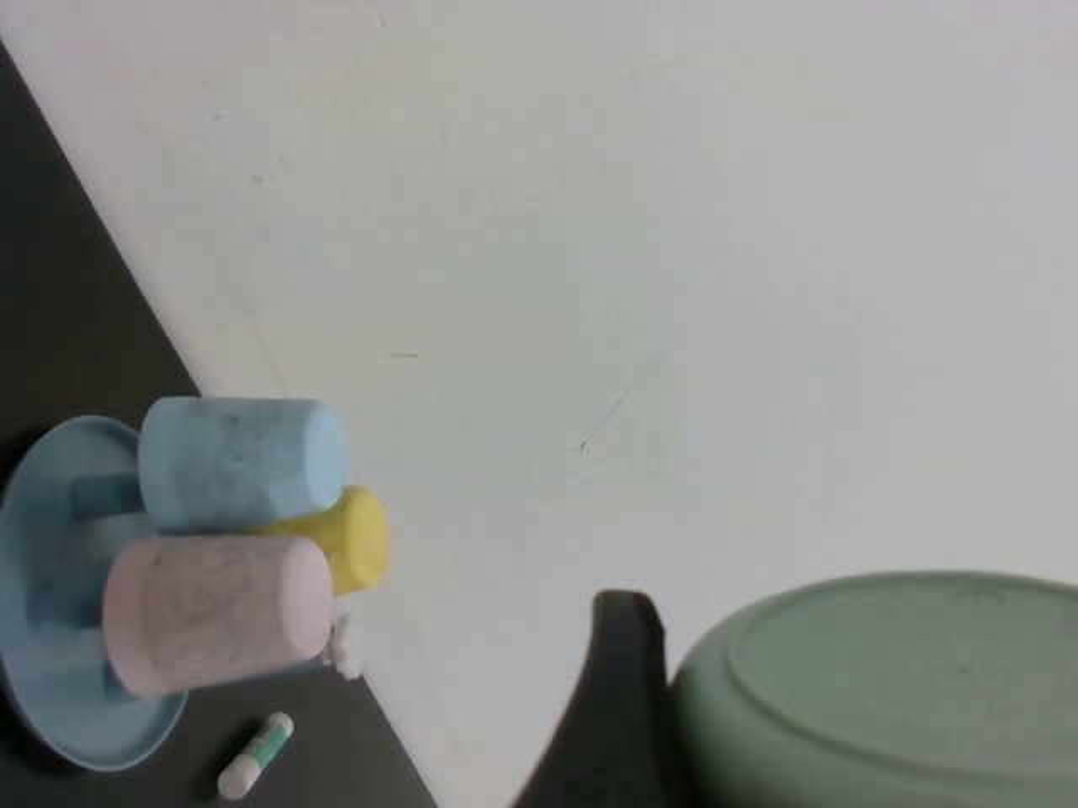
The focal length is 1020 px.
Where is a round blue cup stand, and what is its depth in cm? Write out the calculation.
Position in the image: (58, 542)
Edges: (46, 435), (109, 769)
Size in the image = sqrt((109 - 46)^2 + (769 - 435)^2) = 340 px
True size ≈ 19.7 cm
Depth = focal length * true size / size in the image = 1020 * 19.7 / 340 = 59.1 cm
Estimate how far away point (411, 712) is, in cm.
99.1
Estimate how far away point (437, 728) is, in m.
0.999
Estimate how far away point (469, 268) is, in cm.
72.2
